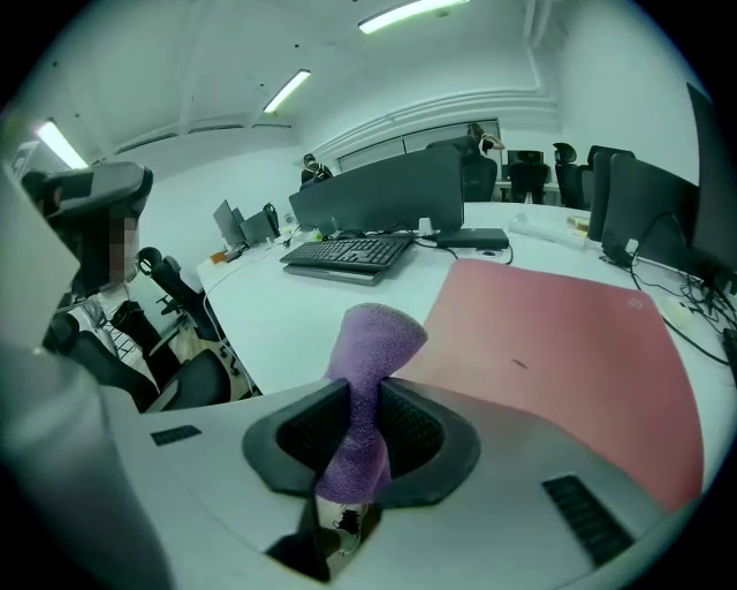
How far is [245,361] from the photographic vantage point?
0.25 meters

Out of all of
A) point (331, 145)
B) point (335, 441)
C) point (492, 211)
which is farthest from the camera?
point (331, 145)

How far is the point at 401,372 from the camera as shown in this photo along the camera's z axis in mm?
185

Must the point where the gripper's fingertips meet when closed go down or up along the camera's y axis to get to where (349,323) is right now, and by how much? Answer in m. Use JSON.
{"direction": "up", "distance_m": 0.032}

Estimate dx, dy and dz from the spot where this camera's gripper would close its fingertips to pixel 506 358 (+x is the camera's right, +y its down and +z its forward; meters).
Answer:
(0.163, 0.022, 0.050)

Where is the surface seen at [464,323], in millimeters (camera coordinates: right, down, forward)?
(133, 43, 215)

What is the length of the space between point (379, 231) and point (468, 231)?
313 millimetres

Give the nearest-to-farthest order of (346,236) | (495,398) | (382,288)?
1. (495,398)
2. (382,288)
3. (346,236)

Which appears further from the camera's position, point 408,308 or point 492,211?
point 492,211

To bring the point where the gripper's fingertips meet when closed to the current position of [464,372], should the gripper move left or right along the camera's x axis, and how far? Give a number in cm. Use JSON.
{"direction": "right", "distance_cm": 11.2}

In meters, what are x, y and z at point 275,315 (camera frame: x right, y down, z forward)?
(-0.195, 0.051, 0.351)

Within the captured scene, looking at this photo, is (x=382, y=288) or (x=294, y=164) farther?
(x=294, y=164)

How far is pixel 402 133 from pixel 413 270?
3.76m

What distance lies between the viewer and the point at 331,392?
82 mm

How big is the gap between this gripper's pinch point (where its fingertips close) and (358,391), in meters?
0.01

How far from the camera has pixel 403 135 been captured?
2675mm

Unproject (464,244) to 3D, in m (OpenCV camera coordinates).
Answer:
(0.249, -0.119, 0.399)

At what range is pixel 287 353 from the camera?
25.2cm

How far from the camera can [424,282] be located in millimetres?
322

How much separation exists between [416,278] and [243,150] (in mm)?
4629

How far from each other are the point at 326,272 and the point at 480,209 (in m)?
0.80

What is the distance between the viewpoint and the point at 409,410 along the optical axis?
2.94 inches

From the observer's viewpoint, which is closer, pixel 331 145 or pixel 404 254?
pixel 404 254

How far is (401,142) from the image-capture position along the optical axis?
277.7 cm

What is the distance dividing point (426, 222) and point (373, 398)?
1.723 ft

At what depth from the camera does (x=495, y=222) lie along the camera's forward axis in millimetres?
513

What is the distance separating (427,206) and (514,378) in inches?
19.13
